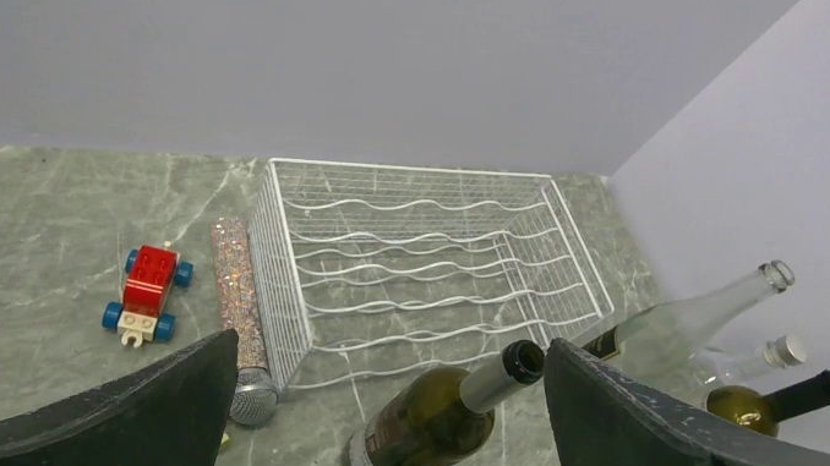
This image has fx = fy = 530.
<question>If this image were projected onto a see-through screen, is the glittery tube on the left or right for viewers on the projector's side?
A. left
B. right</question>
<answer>A. left</answer>
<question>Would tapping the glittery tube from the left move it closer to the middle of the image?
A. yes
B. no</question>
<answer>A. yes</answer>
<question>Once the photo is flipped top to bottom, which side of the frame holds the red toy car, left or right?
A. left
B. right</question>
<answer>A. left</answer>
